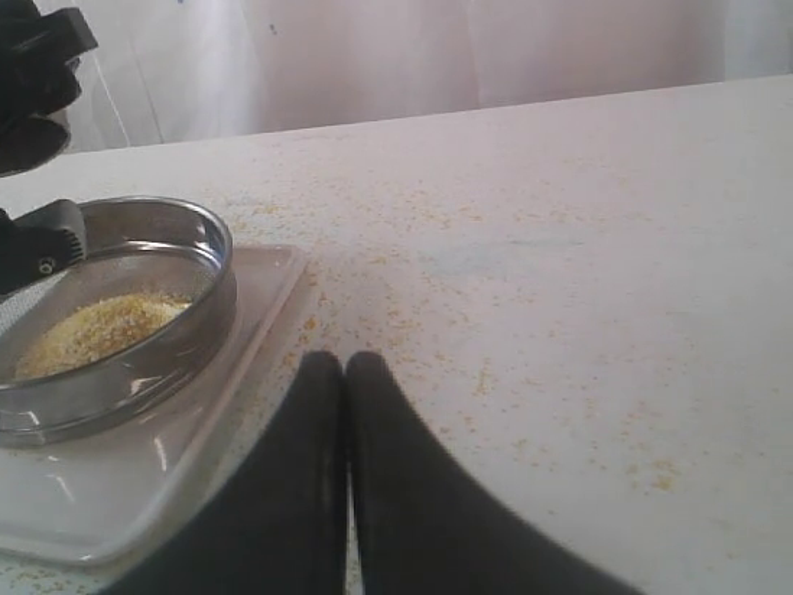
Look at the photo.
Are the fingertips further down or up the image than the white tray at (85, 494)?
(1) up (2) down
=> 1
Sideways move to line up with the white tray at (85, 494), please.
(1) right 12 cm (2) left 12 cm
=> 2
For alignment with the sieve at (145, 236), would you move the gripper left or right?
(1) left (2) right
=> 1
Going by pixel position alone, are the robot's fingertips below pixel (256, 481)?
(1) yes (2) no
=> 2
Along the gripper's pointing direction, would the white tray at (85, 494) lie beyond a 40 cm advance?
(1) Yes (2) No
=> 2
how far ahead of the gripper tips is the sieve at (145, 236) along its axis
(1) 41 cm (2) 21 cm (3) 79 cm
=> 1
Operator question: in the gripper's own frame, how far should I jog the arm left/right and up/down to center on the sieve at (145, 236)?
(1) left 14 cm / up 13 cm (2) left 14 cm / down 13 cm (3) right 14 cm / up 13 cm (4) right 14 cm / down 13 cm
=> 2
